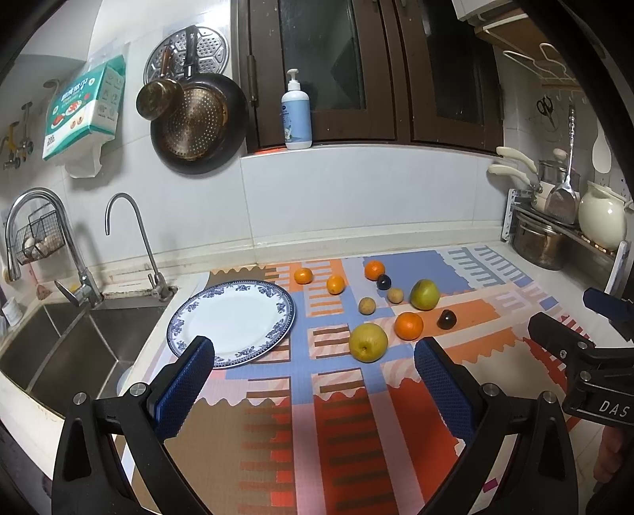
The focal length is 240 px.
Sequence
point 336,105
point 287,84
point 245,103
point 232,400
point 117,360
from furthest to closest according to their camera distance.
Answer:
point 117,360 → point 336,105 → point 287,84 → point 245,103 → point 232,400

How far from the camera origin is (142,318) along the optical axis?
1.525ft

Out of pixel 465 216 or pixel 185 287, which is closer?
pixel 185 287

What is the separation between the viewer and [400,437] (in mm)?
189

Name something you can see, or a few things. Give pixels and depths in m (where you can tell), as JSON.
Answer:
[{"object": "steel sink", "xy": [71, 349]}, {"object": "green apple", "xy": [425, 294], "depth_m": 0.343}, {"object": "patterned mat", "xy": [317, 435], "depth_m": 0.203}, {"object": "dark plum", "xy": [446, 319], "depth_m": 0.309}, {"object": "orange", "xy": [375, 269], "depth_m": 0.442}, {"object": "yellow apple", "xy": [367, 342], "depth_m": 0.270}]

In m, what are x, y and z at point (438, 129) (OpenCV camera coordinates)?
(0.325, -0.365, 0.502)

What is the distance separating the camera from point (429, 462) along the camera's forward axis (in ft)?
0.51

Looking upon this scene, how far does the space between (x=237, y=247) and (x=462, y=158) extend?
0.59 metres

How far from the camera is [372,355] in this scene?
270 mm

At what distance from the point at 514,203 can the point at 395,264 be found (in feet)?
1.42

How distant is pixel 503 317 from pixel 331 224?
0.40 metres

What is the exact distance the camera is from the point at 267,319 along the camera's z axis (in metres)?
0.37

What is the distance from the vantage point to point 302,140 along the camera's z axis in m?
0.46

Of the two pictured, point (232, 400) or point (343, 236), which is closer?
point (232, 400)

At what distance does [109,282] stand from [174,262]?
0.27m

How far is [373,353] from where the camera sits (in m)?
0.27

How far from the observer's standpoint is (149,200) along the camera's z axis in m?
0.47

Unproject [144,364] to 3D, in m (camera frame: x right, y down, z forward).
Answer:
(-0.263, 0.148, 0.288)
